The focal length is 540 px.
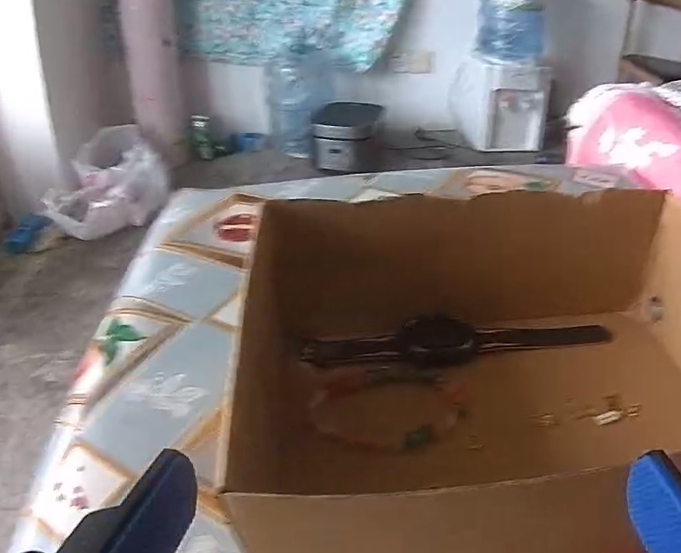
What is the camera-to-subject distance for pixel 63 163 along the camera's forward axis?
153.8 cm

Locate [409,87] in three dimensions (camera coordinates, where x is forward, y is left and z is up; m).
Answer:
(2.016, -0.257, 0.751)

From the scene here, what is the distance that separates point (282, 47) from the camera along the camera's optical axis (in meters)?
1.895

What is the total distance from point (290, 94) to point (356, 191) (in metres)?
1.364

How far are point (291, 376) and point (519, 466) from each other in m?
0.159

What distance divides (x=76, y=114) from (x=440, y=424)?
1725mm

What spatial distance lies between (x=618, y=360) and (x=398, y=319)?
0.166 m

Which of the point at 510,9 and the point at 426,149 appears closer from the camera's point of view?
the point at 510,9

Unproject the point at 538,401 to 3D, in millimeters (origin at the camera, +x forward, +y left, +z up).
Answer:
(324, -128, -81)

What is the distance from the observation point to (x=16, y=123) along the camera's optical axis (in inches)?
56.36

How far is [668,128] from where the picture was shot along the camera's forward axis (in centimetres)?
68.0

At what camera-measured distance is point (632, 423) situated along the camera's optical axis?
299mm

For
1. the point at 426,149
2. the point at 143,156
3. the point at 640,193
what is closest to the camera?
the point at 640,193

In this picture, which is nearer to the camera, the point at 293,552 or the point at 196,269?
the point at 293,552

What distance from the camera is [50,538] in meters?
0.254

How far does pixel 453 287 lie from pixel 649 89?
75.9 centimetres

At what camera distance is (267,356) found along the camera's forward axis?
0.941ft

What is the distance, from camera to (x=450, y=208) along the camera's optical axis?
34.3 centimetres

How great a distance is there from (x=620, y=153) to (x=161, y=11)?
1578mm

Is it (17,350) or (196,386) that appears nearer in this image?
(196,386)

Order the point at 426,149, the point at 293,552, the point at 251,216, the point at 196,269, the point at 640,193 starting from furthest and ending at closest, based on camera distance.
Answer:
the point at 426,149
the point at 251,216
the point at 196,269
the point at 640,193
the point at 293,552

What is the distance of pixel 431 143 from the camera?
2041mm

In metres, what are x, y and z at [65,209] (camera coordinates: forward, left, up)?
(1.442, 0.824, 0.206)
